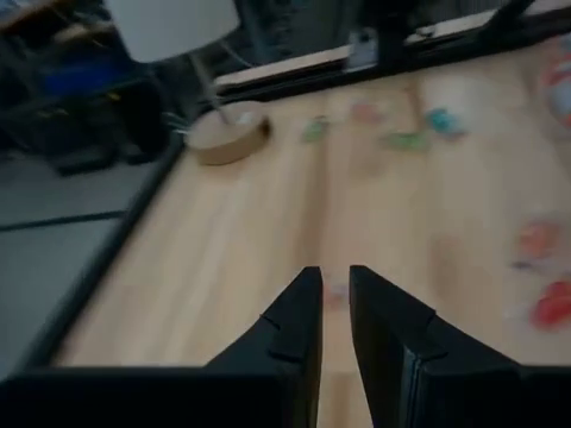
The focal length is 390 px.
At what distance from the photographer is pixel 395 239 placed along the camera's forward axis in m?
0.38

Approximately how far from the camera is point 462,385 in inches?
1.80

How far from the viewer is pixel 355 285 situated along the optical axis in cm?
9.4

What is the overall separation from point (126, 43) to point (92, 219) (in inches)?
80.36

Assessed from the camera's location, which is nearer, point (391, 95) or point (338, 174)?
point (338, 174)

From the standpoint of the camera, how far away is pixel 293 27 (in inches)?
120.68

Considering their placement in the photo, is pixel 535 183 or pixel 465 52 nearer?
pixel 535 183

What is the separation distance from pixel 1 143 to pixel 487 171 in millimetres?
4036

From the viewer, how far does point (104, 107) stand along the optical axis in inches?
96.61

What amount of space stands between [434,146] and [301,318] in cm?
44.4

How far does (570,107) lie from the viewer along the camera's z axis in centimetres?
41.8

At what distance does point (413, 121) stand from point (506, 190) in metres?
0.18

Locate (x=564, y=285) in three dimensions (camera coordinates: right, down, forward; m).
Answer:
(0.217, 0.056, 0.290)

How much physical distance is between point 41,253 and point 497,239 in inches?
96.19

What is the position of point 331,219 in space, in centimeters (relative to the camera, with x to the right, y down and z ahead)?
(5.2, 0.6, 43.0)

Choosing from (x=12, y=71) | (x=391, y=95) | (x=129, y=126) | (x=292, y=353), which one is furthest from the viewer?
(x=12, y=71)

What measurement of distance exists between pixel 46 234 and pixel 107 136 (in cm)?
76.1

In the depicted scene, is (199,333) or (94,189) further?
(94,189)

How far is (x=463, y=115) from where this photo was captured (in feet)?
1.62

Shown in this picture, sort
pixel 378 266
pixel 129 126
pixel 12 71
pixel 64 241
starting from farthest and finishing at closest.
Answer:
pixel 12 71 → pixel 129 126 → pixel 64 241 → pixel 378 266

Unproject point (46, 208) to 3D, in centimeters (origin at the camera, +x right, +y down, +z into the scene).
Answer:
(-159.0, -3.6, 259.3)

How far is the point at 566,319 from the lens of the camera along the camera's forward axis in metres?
0.27

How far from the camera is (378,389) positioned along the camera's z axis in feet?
0.26
